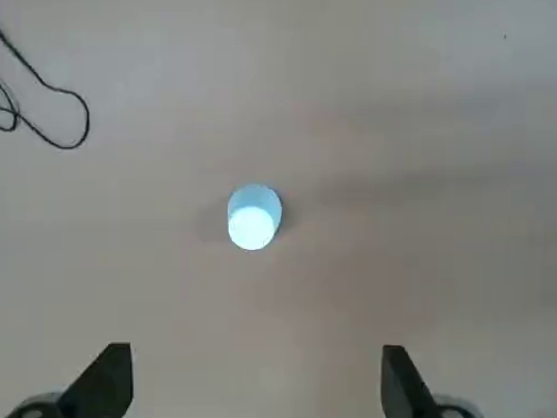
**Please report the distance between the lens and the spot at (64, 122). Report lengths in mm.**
Around 576 mm.

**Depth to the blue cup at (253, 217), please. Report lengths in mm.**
Around 523 mm.

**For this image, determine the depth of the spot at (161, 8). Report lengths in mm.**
Around 538 mm.

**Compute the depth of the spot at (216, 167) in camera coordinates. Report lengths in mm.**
Around 592 mm.

